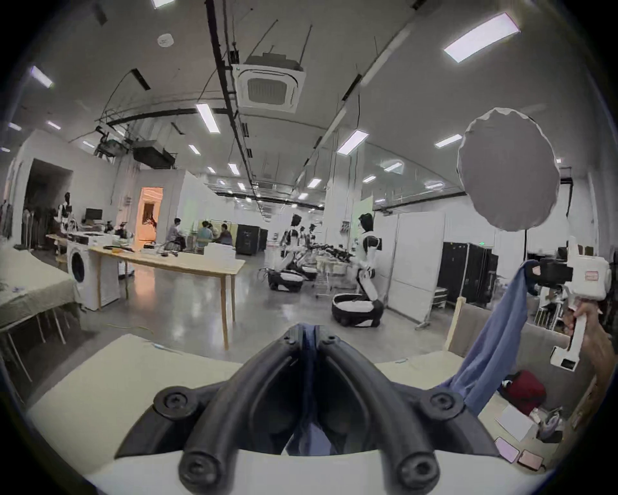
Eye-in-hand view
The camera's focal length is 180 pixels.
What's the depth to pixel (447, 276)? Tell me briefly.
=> 340 centimetres, roughly.
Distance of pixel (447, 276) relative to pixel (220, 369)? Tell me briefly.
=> About 452 centimetres, straight-line.
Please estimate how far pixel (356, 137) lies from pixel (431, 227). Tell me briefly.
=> About 244 centimetres apart.
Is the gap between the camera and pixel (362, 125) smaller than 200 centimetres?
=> No
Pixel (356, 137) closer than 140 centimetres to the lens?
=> No
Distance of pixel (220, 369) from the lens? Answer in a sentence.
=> That's 63 centimetres.
